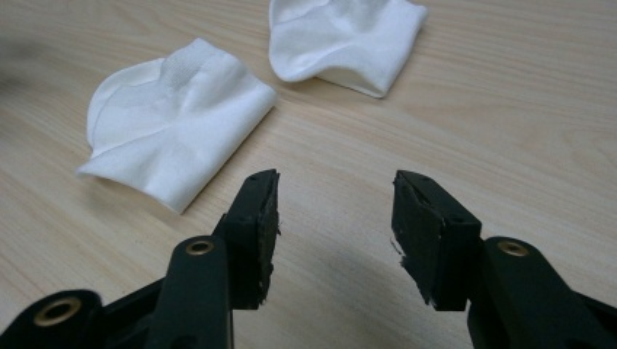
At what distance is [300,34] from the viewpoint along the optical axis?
0.190 m

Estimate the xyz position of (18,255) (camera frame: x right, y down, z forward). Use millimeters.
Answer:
(-130, 36, 141)

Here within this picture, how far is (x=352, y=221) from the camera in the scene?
137 millimetres

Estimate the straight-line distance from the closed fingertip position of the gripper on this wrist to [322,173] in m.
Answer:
0.041

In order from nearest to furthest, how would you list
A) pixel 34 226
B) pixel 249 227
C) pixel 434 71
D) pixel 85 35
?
pixel 249 227
pixel 34 226
pixel 434 71
pixel 85 35

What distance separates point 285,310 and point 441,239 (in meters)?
0.072

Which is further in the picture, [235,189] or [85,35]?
[85,35]

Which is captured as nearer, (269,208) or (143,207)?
(269,208)

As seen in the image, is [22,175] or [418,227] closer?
[418,227]

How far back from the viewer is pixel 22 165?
173 mm

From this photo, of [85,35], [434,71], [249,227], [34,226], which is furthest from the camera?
[85,35]

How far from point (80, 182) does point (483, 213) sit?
7.66 inches

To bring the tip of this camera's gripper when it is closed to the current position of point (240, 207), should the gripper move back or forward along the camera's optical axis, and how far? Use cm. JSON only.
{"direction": "back", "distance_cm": 3.5}

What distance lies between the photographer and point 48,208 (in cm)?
15.5

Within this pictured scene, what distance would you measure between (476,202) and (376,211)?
4.3cm

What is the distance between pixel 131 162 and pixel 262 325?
10.1 centimetres

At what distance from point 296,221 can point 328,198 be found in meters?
0.018

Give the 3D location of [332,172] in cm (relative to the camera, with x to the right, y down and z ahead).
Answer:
(1.2, -0.1, 15.2)

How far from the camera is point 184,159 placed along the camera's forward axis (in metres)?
0.152

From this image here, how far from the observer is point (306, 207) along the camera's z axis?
0.143m

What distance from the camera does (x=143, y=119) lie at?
168 mm

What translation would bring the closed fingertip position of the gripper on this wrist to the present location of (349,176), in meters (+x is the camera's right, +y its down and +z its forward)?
(0.011, -0.005, 0.038)

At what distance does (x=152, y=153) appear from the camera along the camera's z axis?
0.158 meters

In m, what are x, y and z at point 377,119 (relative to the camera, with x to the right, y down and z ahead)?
(0.037, -0.029, 0.169)

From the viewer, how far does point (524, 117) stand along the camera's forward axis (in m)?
0.162

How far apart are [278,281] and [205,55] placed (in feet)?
0.412

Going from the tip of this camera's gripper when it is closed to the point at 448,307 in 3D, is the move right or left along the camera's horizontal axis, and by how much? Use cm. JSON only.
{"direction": "right", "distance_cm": 2.4}
